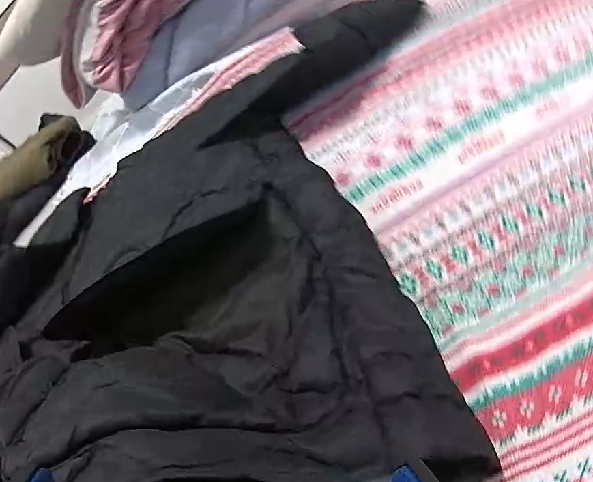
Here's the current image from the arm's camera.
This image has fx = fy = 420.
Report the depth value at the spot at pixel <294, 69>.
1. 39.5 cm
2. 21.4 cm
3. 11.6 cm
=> 1
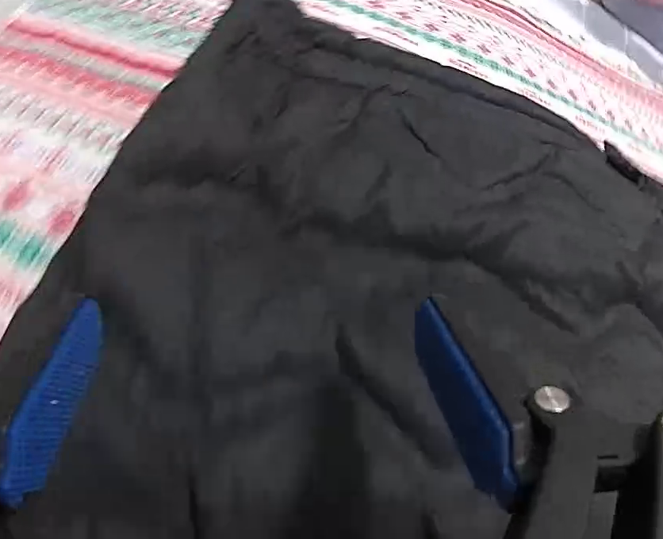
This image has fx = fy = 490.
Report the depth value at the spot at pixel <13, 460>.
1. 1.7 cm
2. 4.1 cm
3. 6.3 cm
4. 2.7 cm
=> 3
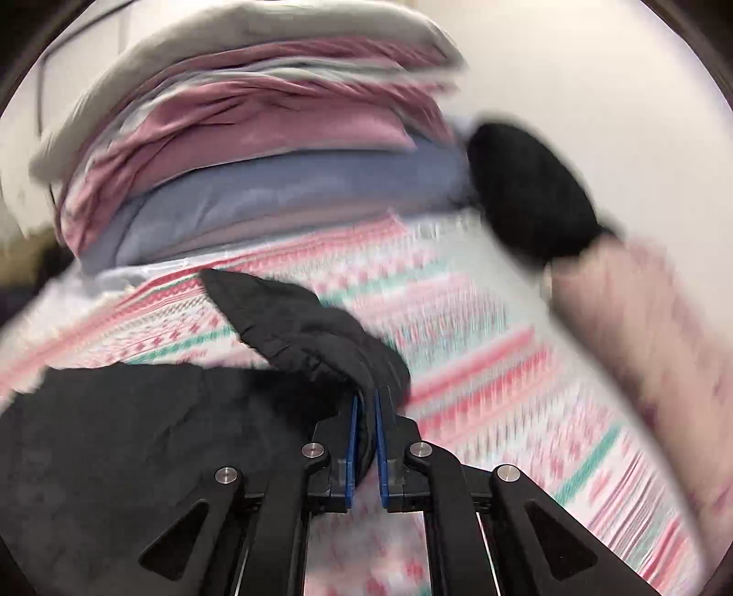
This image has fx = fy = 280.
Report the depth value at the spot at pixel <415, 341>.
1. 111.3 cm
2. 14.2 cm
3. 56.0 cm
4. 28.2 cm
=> 4
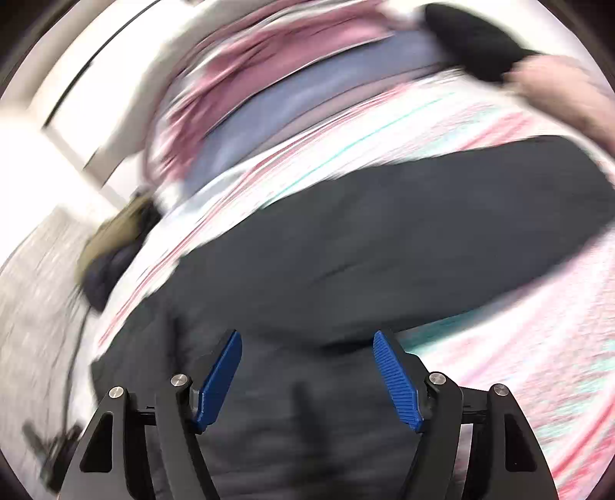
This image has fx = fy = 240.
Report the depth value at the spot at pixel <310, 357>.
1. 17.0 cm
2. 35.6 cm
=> 1
